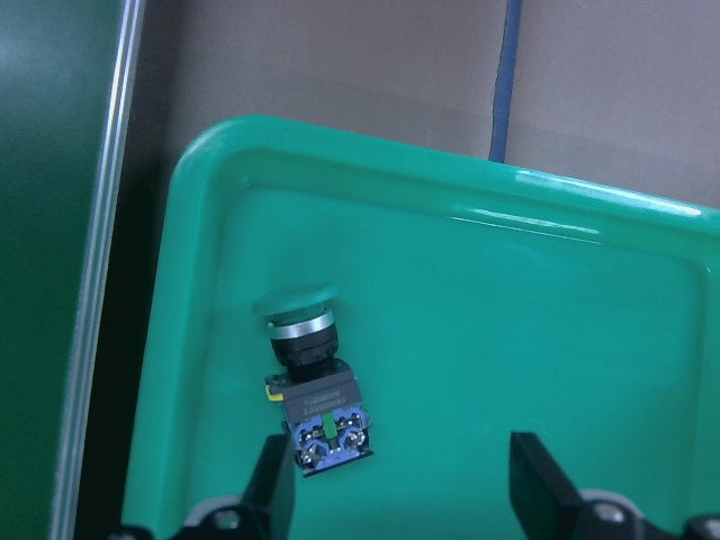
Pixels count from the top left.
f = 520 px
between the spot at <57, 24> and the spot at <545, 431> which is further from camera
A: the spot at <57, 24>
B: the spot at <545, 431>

B

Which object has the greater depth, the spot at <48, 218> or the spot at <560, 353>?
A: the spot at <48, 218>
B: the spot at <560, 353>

B

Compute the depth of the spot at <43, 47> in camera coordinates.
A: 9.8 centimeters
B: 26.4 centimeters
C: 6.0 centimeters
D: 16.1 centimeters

D

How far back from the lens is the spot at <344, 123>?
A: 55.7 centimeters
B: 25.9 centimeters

B

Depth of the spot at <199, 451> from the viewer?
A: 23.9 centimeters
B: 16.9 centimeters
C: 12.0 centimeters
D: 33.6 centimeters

A

